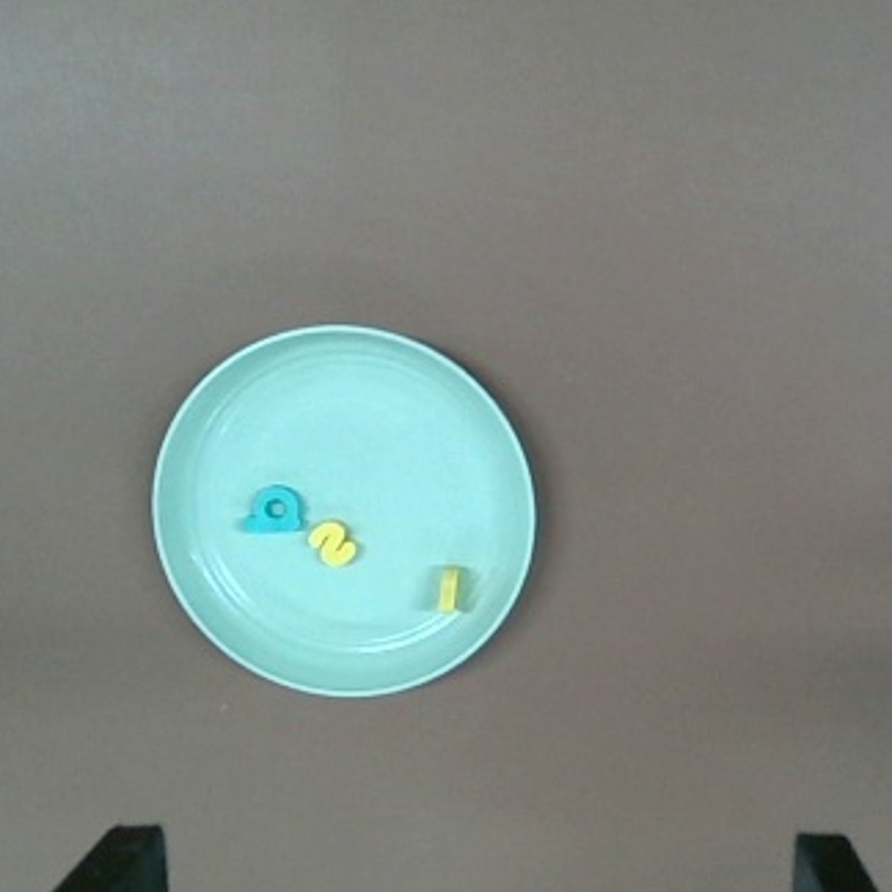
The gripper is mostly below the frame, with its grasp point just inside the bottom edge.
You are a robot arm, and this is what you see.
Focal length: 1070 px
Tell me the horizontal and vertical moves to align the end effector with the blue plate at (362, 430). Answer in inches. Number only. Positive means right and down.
(-3.5, -1.3)
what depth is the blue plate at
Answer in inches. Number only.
22.2
